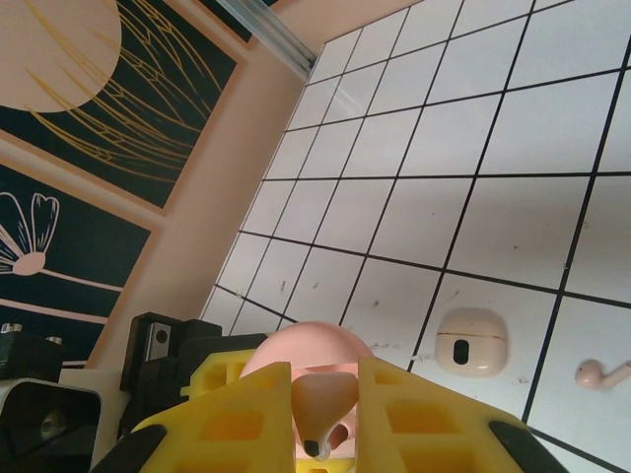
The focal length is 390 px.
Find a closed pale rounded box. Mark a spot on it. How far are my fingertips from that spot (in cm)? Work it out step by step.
Where the fingertips would meet: at (323, 384), depth ≈ 9.3 cm
Closed pale rounded box: at (471, 342), depth ≈ 29.4 cm
Ahead = object depth − fingertip depth = 29.4 − 9.3 = 20.1 cm
Right of the fingertips ≈ 11.7 cm
Down from the fingertips ≈ 4.3 cm
Straight-line distance = √(ahead² + right² + down²) = √(20.1² + 11.7² + 4.3²) = 23.7 cm
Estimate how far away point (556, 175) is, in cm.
32.5
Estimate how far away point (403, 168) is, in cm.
45.6
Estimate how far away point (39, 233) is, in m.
0.566
